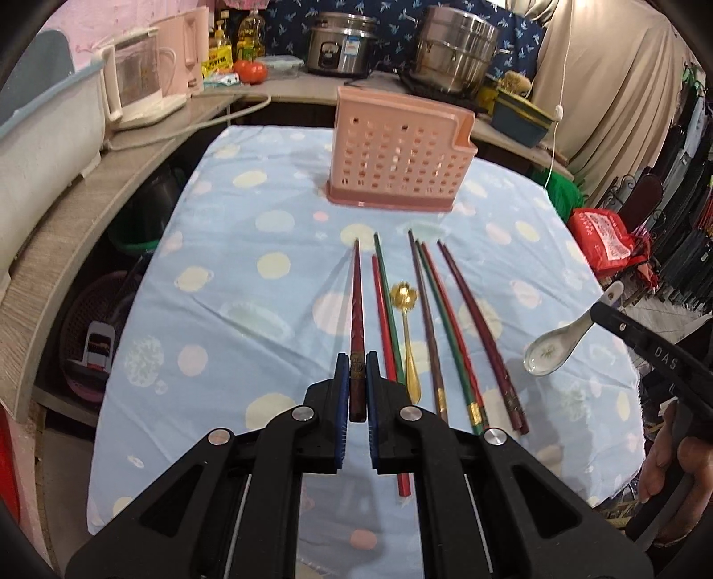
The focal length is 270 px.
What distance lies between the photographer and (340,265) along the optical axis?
11.25 inches

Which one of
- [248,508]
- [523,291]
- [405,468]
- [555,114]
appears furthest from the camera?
[555,114]

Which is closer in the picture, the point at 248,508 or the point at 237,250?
the point at 248,508

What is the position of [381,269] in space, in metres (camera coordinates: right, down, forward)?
(0.026, -0.021, 0.290)

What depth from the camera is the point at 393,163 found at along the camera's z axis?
0.304m

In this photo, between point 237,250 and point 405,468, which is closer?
point 405,468

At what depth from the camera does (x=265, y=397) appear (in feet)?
0.640

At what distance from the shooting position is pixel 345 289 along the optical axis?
0.268 m

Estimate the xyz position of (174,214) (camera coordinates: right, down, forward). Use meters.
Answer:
(-0.259, -0.106, 0.316)

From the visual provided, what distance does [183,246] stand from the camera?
27.0 centimetres

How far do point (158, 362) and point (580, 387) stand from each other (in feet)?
1.482

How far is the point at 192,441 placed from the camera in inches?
6.31

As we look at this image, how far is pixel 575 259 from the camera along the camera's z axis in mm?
384

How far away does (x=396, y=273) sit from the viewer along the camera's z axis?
291 millimetres

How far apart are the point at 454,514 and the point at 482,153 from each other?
3.179 feet

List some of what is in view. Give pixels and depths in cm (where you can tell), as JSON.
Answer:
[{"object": "pink kettle", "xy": [138, 80]}, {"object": "gold flower spoon", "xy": [404, 299], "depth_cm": 26.4}, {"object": "pink perforated utensil basket", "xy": [401, 156], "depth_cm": 29.6}, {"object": "dark red chopstick", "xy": [357, 307]}]

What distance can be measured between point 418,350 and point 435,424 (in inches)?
6.82

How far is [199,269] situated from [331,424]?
24.6 cm
